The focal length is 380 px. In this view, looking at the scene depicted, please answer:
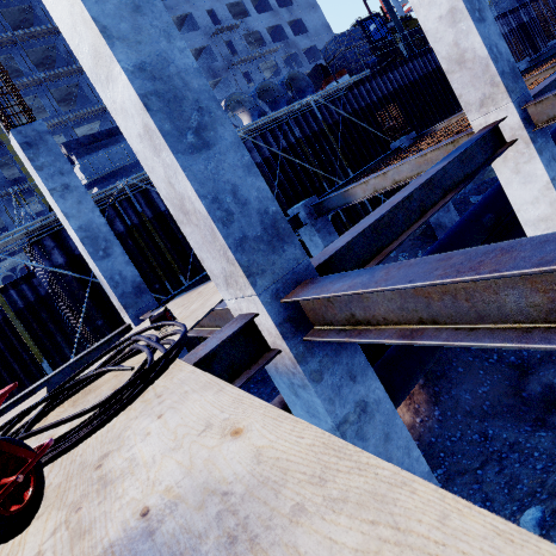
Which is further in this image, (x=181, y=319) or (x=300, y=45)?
(x=300, y=45)

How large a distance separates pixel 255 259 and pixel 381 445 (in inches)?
75.8

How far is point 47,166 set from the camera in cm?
658

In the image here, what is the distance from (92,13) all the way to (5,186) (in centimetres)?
3484

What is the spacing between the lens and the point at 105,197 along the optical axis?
10.7 metres

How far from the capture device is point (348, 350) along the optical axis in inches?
133

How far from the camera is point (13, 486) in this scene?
4.90ft

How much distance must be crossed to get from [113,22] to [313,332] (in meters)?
2.77

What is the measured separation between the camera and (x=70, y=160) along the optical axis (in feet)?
47.7

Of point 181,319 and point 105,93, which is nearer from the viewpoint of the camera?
point 105,93

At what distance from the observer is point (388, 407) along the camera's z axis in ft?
11.6

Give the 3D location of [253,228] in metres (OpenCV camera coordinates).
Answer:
(-0.21, -0.40, 3.00)

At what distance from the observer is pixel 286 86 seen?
703 inches

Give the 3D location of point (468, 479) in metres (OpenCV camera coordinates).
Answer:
(3.03, 3.23, 6.74)

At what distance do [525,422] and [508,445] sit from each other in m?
0.63

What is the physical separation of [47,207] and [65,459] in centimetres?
3225

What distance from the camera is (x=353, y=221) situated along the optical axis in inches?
667

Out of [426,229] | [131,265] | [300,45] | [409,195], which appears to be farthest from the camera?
[300,45]

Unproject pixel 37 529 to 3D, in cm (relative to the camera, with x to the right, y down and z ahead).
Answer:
(-97, 100, 150)

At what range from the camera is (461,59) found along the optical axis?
18.4 feet

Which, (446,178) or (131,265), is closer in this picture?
(446,178)

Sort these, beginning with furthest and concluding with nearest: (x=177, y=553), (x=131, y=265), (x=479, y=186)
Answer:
1. (x=479, y=186)
2. (x=131, y=265)
3. (x=177, y=553)

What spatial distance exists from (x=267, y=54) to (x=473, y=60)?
4717 cm
